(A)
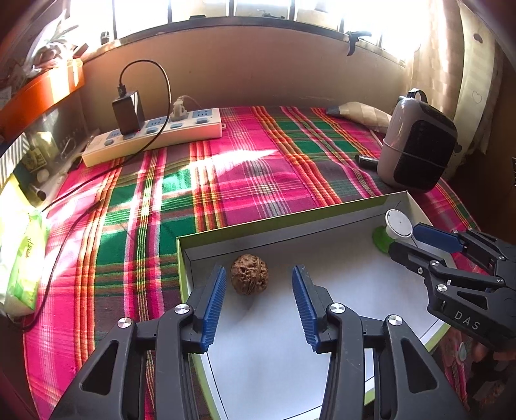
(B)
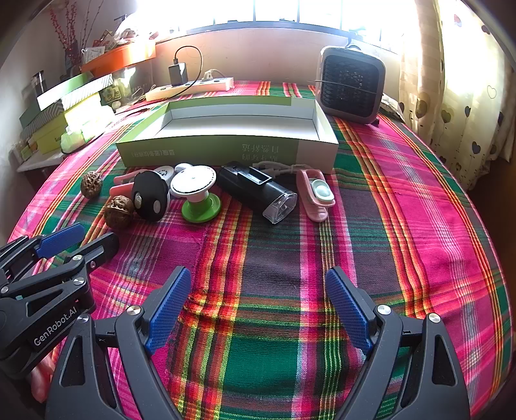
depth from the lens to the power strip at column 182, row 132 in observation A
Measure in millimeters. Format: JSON {"result_mm": 269}
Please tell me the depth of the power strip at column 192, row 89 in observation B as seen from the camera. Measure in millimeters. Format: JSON {"result_mm": 419}
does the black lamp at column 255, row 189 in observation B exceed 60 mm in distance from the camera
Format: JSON {"result": true}
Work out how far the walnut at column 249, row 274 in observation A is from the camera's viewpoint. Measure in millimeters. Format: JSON {"result_mm": 127}
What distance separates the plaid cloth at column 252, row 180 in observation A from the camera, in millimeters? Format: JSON {"result_mm": 225}
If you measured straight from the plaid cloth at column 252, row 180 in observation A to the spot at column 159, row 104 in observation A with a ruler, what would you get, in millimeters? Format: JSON {"result_mm": 353}
